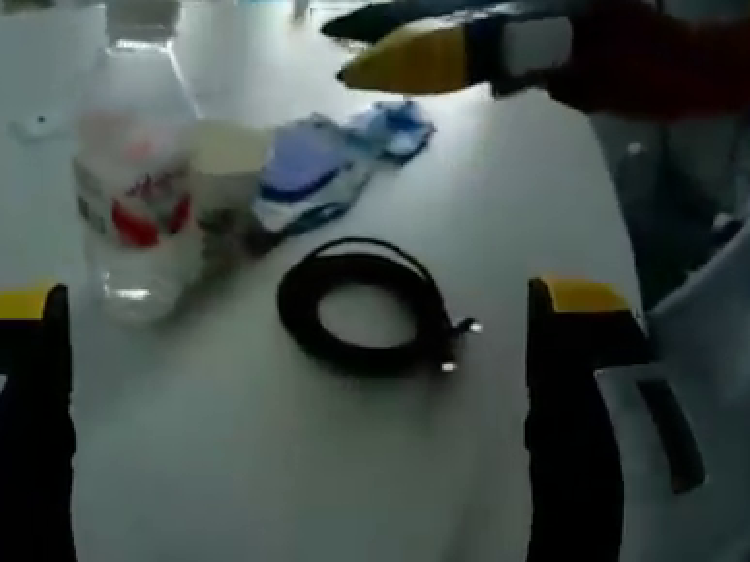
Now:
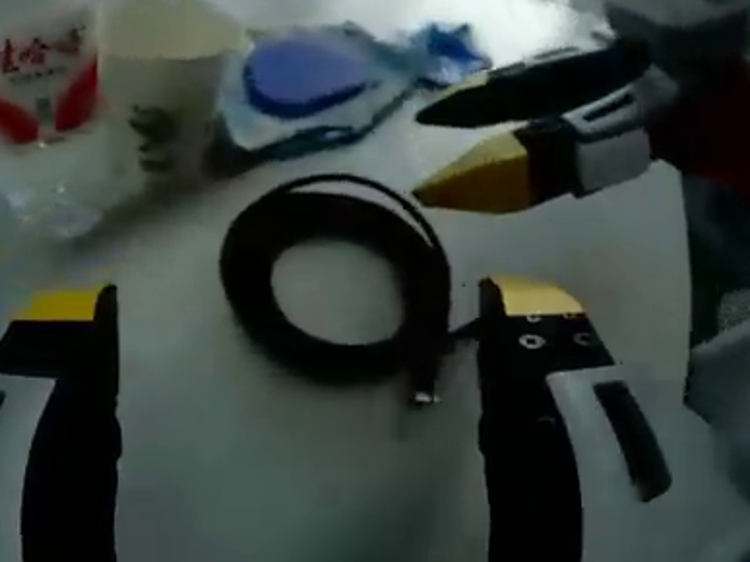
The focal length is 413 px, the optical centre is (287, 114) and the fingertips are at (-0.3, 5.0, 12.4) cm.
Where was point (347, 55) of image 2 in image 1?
[322, 144]
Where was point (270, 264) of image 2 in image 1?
[315, 307]
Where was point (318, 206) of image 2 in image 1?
[338, 263]
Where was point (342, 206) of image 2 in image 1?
[355, 261]
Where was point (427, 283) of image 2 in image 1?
[427, 303]
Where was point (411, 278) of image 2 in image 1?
[415, 301]
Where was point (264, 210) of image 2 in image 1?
[299, 272]
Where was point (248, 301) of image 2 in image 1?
[309, 334]
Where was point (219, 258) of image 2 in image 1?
[277, 311]
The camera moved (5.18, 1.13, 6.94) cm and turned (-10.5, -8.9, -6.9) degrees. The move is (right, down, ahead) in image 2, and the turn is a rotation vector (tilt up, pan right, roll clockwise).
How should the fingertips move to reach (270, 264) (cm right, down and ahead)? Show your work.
In image 1: (315, 307)
Lens distortion: noticeable, but triangulation still works here
With the camera's turn undone = (315, 307) rotated by (10.5, 8.9, 6.9) degrees = (359, 229)
Disparity in x = 359 - 270 = 89 px
Pixels from centre = 359 - 287 = 72 px
Depth = (focal length × move right - pixels from centre × move ahead) / disparity = (413 × 5.18 - 72 × 6.94) / 89 = (2139.34 - 499.68) / 89 = 1639.66 / 89 = 18.4 cm
Right of the camera ≈ -0.8 cm
Down from the camera ≈ 7.0 cm
From the fingertips = (right, down, depth) - fingertips = (-0.8, 7.0, 18.4) - (-0.3, 5.0, 12.4) = (-0.5, 2.0, 6.0) cm
Would the fingertips close on that exact spot? no
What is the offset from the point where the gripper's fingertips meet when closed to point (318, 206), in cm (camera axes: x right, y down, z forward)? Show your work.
In image 1: (338, 263)
Lens distortion: small
With the camera's turn undone = (338, 263) rotated by (10.5, 8.9, 6.9) degrees = (387, 194)
Disparity in x = 387 - 318 = 69 px
Pixels from centre = 387 - 287 = 100 px
Depth = (focal length × move right - pixels from centre × move ahead) / disparity = (413 × 5.18 - 100 × 6.94) / 69 = (2139.34 - 694) / 69 = 1445.34 / 69 = 20.9 cm
Right of the camera = (x - centre x) × depth / focal length = (318 - 287) × 20.9 / 413 = 1.6 cm
Down from the camera = (y - centre y) × depth / focal length = (206 - 114) × 20.9 / 413 = 4.7 cm
From the fingertips = (right, down, depth) - fingertips = (1.6, 4.7, 20.9) - (-0.3, 5.0, 12.4) = (1.9, -0.3, 8.5) cm
Would the fingertips close on that exact spot? no
